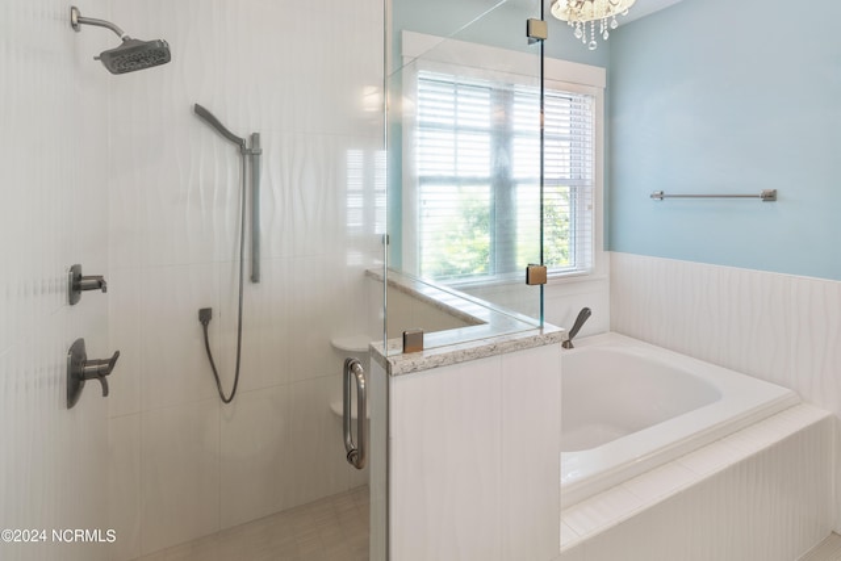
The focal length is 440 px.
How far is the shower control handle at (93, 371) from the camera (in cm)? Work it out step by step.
Endpoints: (74, 341), (74, 406)
Physical size ~ 16.7 cm
Apparent size = 406 - 341 = 65 px
Distance = focal length * physical size / apparent size = 440 * 16.7 / 65 = 113.0 cm
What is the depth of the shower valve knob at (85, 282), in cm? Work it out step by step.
Endpoints: (75, 264), (75, 305)
Physical size ~ 10.4 cm
Apparent size = 305 - 264 = 41 px
Distance = focal length * physical size / apparent size = 440 * 10.4 / 41 = 111.6 cm
